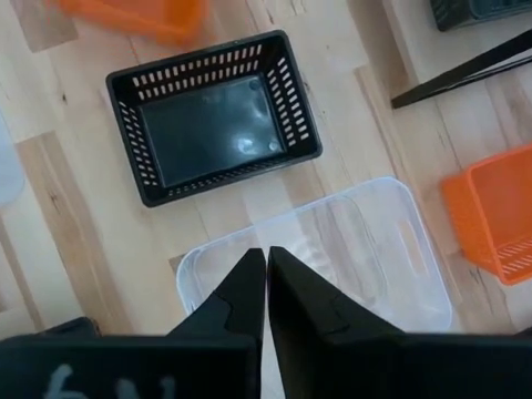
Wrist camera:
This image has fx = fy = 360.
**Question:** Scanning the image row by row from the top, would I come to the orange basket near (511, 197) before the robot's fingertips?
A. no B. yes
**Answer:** B. yes

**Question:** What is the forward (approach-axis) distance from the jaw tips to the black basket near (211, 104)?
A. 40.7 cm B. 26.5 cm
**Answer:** B. 26.5 cm

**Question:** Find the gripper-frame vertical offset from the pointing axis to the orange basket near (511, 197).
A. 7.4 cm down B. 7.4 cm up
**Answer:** A. 7.4 cm down

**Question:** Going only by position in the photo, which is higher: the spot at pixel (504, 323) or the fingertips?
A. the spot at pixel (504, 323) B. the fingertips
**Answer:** B. the fingertips

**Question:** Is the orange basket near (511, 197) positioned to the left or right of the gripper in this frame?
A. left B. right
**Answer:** B. right

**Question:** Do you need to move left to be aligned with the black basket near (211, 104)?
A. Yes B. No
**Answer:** A. Yes

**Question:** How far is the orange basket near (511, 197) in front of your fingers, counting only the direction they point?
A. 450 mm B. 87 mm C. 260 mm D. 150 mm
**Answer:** C. 260 mm

